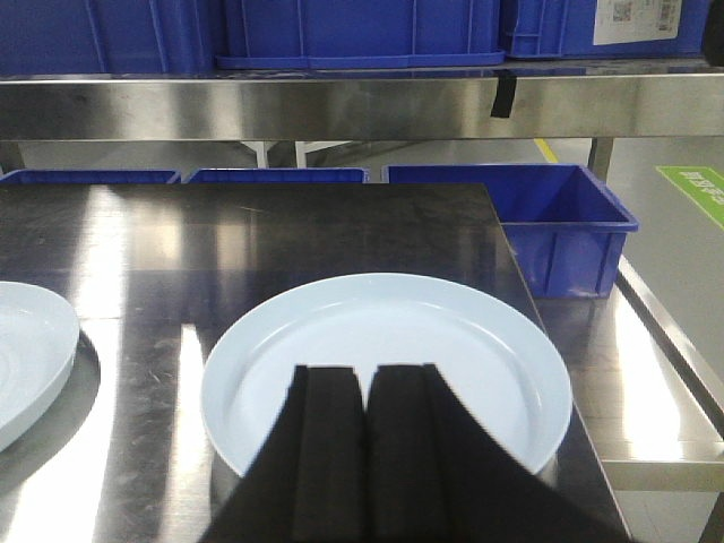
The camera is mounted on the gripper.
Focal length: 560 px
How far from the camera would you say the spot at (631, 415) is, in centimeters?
That's 79.4 cm.

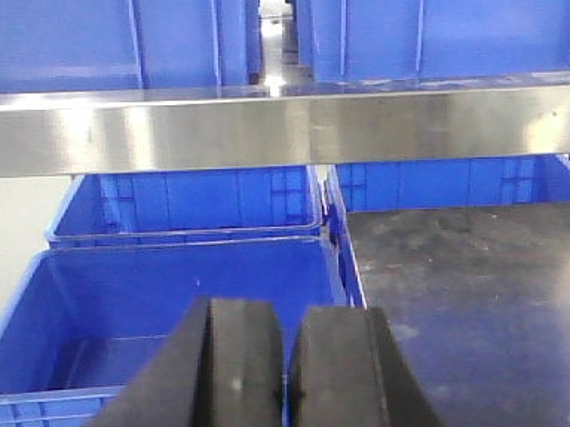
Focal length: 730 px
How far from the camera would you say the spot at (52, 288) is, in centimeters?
That's 104.5 cm.

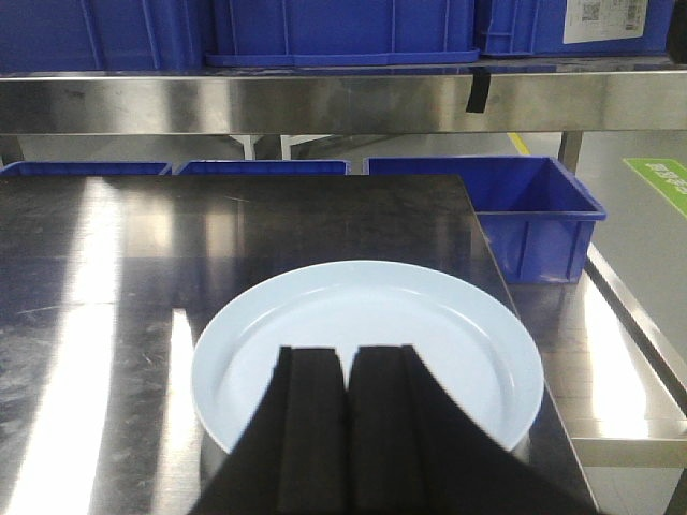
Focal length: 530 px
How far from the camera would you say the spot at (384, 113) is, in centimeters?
That's 53.9 cm.

